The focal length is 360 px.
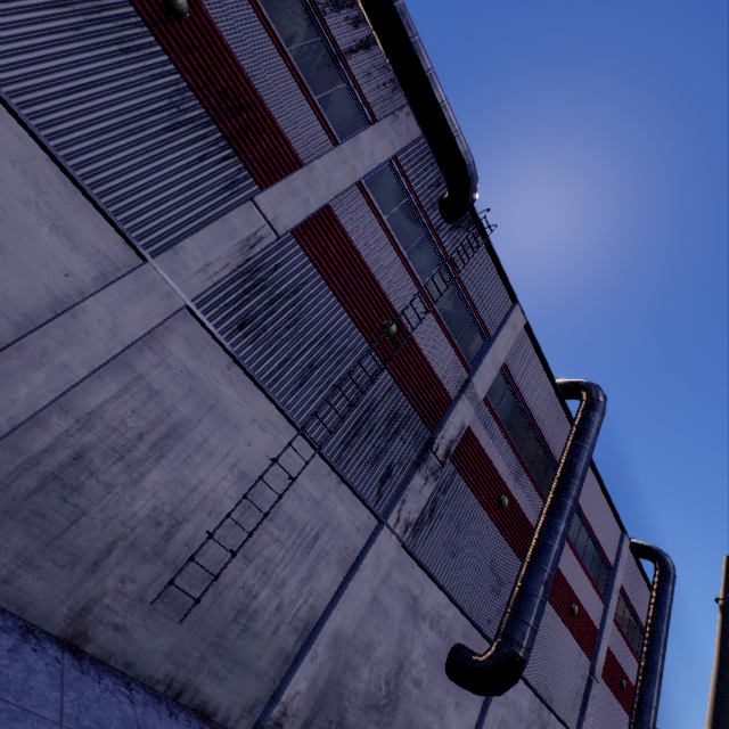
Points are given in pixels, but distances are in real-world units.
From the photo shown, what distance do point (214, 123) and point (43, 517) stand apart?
307 inches

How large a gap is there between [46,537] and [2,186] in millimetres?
5335

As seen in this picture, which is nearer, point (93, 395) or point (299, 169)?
point (93, 395)

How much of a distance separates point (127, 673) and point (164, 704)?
0.81 m

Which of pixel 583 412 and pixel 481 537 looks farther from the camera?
pixel 583 412

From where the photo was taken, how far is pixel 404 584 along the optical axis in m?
10.1

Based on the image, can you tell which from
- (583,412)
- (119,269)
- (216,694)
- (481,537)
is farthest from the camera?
(583,412)

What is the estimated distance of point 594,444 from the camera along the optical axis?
14.2 meters

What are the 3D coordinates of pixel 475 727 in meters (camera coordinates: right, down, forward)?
(3.54, 11.56, 11.62)

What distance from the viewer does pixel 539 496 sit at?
15141 millimetres

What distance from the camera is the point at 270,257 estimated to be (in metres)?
8.15

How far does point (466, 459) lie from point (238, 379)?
26.7 feet

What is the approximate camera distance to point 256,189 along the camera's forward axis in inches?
316

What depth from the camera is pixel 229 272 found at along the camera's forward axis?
7.34 meters

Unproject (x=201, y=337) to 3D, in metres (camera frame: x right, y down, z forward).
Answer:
(-3.19, -0.52, 7.12)

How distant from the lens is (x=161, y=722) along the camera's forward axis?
558 cm

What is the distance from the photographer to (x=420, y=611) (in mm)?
10445

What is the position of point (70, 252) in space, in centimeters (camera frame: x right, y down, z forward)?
(-479, -183, 593)

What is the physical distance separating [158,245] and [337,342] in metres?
4.29

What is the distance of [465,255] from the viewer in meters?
12.8

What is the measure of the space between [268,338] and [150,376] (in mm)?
2385

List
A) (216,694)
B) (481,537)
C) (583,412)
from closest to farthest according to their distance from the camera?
(216,694) < (481,537) < (583,412)

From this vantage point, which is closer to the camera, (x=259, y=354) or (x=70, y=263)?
(x=70, y=263)
